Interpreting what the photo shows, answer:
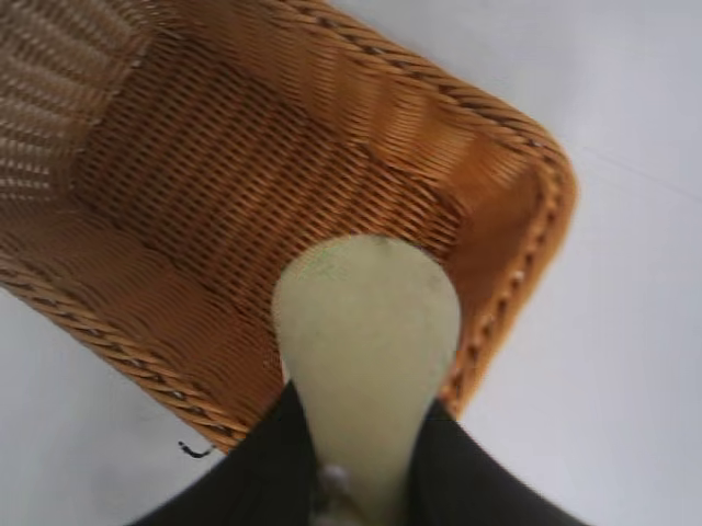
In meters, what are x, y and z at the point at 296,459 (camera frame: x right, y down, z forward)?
(-0.008, 0.029, 0.079)

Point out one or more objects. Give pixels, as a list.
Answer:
- pastry (368, 322)

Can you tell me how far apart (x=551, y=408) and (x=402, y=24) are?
0.221 metres

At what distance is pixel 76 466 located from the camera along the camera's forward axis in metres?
0.289

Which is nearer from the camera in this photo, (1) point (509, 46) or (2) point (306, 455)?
(2) point (306, 455)

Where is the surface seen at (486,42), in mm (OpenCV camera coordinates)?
(73, -116, 313)

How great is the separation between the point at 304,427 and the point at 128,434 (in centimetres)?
24.0

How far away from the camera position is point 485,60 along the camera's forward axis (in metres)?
0.312

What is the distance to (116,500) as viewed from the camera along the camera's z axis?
11.25 inches

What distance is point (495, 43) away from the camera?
1.028 ft

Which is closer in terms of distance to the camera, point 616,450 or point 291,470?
point 291,470

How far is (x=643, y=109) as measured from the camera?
0.309 m

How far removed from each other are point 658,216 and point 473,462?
269mm

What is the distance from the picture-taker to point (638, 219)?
11.86 inches

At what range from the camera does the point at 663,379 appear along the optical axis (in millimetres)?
287

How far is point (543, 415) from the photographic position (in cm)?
28.7

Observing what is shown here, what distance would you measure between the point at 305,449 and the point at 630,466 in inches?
10.06
